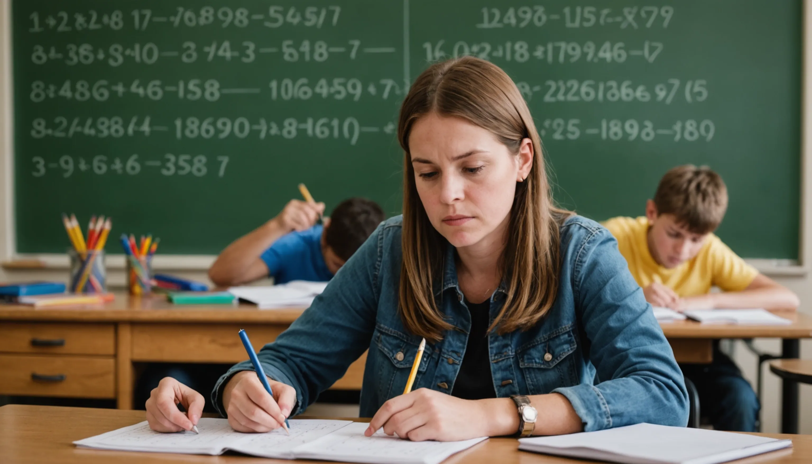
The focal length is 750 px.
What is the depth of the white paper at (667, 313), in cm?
213.9
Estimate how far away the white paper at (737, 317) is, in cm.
213.1
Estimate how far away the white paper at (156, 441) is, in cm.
94.5
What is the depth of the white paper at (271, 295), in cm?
239.8
